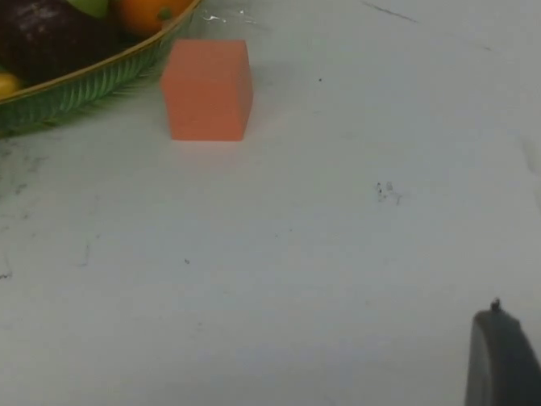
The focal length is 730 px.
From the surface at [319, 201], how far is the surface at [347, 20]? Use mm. Around 158 mm
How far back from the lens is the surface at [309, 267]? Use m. Around 0.310 m
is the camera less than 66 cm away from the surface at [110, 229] Yes
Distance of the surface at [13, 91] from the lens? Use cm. Around 37.7 cm
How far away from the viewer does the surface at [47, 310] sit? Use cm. Around 30.1 cm
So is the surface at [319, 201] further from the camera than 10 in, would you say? Yes
